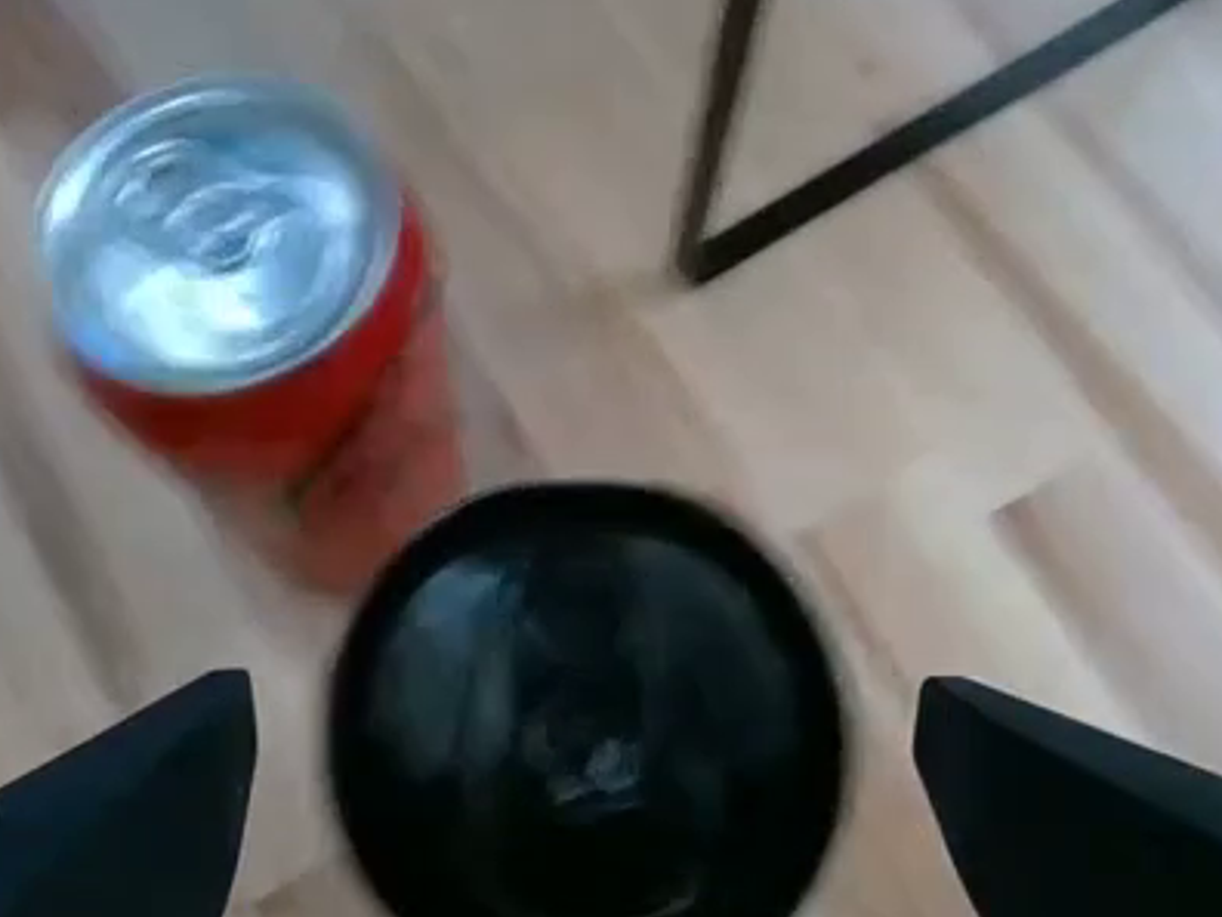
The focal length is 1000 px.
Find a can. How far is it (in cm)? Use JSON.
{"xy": [232, 236], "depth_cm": 15.1}
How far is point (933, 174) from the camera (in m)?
0.287
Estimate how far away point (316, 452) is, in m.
0.171
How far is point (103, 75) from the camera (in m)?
0.304
